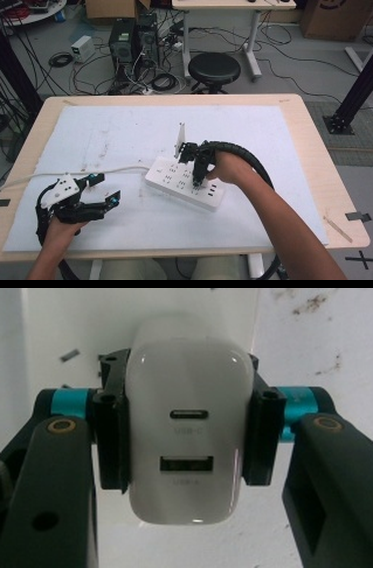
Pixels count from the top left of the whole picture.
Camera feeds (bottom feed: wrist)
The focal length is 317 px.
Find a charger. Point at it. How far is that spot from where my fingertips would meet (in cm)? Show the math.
Where the fingertips would meet: pixel (175, 412), depth ≈ 11.2 cm
Charger: pixel (185, 438), depth ≈ 8.6 cm
Ahead = object depth - fingertip depth = 8.6 - 11.2 = -2.6 cm
Right of the fingertips ≈ 0.1 cm
Down from the fingertips ≈ 0.6 cm
Straight-line distance = sqrt(ahead^2 + right^2 + down^2) = sqrt((-2.6)^2 + 0.1^2 + 0.6^2) = 2.7 cm
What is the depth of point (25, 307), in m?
0.113
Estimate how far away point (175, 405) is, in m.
0.083
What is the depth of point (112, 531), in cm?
17.8
